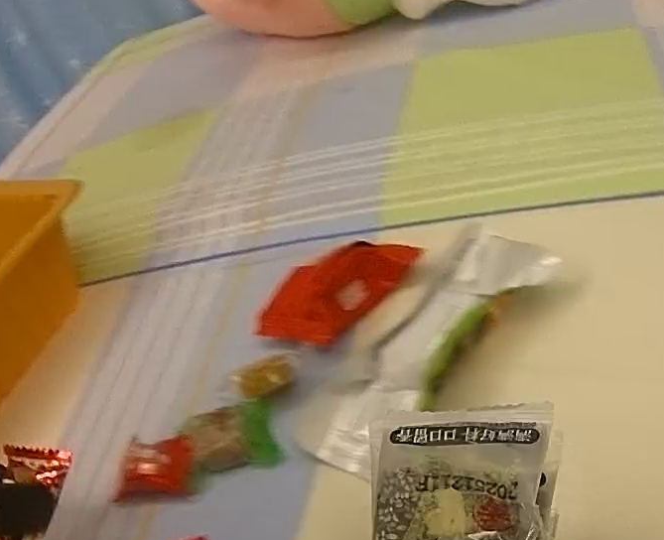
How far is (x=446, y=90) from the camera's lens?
1.454 feet

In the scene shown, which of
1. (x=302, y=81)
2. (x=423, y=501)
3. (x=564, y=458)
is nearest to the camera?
(x=423, y=501)

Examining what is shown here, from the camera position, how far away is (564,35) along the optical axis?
1.481ft

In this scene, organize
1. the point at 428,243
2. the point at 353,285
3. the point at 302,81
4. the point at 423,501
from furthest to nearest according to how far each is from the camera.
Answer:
the point at 302,81 > the point at 428,243 > the point at 353,285 > the point at 423,501

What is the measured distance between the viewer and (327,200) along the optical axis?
39.7 cm

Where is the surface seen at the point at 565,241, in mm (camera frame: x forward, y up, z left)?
(308, 14, -99)

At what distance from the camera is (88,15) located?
0.883 metres

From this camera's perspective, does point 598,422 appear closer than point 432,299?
Yes

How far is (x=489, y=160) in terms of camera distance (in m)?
0.372

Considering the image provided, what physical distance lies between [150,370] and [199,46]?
434mm

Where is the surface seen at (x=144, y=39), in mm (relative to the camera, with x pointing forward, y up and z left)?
(808, 268, 219)

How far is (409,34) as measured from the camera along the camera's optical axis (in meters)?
0.528

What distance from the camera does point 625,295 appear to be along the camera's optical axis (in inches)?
10.77

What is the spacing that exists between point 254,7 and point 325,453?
0.404m

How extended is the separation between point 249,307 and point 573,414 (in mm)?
171

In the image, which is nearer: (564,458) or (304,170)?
(564,458)

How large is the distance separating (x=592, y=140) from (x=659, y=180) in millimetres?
49

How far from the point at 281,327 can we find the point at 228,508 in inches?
3.16

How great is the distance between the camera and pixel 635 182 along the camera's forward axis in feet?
1.049

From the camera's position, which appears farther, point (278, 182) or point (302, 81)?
point (302, 81)

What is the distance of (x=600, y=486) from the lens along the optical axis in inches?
8.57

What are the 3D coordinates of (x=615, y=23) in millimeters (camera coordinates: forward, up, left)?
(443, 167, -177)

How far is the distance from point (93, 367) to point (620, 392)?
26.1cm
